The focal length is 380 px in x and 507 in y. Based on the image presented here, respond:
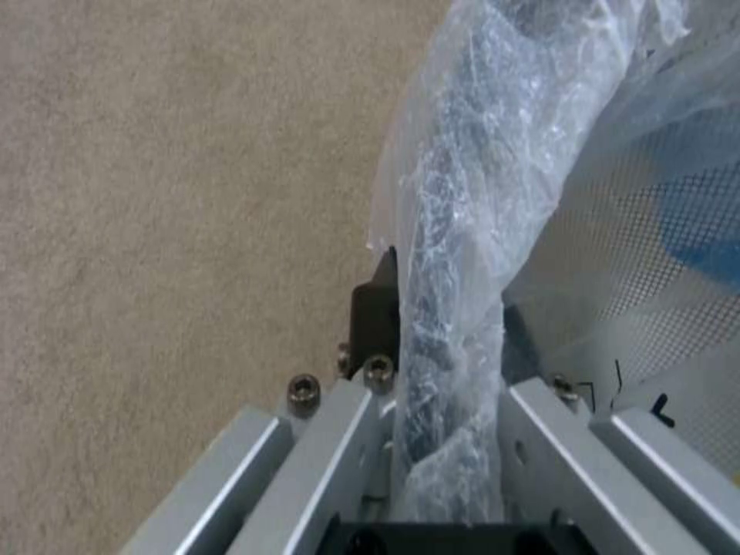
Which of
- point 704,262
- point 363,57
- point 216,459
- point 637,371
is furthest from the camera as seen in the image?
point 363,57

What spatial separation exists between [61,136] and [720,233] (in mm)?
548

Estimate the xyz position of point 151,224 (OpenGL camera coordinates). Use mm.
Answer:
(-222, 42, -376)

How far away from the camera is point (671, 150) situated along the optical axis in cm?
17.8

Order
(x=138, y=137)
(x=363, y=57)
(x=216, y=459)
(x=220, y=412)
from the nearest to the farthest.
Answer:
(x=216, y=459) < (x=220, y=412) < (x=138, y=137) < (x=363, y=57)

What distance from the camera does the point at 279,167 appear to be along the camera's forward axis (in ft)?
1.352

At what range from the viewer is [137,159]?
392mm

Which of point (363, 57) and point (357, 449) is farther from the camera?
point (363, 57)

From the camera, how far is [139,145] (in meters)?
0.397

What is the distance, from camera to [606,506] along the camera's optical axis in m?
0.062

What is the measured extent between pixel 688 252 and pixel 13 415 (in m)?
0.501

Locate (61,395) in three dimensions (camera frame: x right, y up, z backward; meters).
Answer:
(-0.274, -0.077, -0.327)

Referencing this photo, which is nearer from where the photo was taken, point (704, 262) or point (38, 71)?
point (704, 262)

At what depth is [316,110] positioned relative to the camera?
43.7cm

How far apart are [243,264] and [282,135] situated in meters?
0.122

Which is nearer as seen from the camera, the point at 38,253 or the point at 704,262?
the point at 704,262

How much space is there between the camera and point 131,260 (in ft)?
1.194

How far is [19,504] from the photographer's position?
307 mm

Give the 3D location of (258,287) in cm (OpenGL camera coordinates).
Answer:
(-11.2, -0.6, -37.5)

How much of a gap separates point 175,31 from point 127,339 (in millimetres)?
283

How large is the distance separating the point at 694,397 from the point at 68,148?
1.785 ft

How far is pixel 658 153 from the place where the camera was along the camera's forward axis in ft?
0.592

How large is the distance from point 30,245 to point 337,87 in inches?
13.22
